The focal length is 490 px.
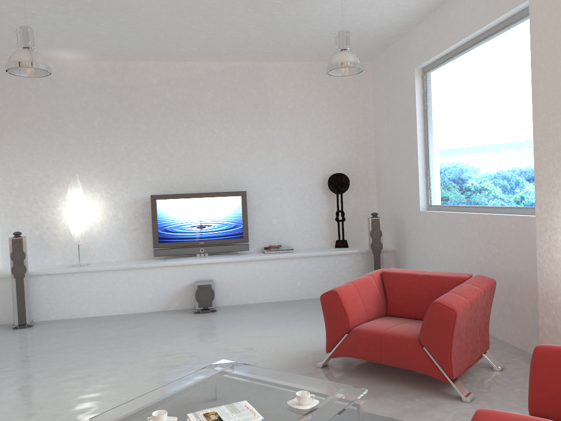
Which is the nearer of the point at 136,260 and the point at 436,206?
the point at 436,206

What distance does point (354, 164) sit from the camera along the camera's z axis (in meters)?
7.59

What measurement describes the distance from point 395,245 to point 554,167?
3.56 m

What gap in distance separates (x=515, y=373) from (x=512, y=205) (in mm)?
1566

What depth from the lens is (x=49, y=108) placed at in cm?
682

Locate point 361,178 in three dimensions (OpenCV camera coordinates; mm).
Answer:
(1266, -502, 7613)

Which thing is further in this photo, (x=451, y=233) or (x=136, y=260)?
(x=136, y=260)

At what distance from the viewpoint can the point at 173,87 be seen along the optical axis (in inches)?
280

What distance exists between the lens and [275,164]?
738 cm

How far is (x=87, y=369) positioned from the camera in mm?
4357

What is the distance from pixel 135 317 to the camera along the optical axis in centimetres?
624

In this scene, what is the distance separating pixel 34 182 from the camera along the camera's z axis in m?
6.80

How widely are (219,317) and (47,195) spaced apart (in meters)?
3.05

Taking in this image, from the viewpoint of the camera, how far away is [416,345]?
3.52 meters

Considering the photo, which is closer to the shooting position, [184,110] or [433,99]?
[433,99]

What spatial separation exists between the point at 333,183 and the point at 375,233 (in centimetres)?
110

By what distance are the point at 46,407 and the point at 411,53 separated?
18.1 ft

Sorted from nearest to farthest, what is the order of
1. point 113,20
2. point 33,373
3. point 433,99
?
point 33,373 < point 113,20 < point 433,99

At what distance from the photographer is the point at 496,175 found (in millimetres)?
4794

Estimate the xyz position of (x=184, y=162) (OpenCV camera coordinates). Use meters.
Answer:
(-1.41, -0.71, 7.15)

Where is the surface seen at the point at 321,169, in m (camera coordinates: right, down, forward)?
(0.64, -0.64, 7.50)

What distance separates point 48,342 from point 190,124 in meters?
3.49

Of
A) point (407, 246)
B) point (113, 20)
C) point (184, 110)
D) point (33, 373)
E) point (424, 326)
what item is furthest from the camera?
point (184, 110)
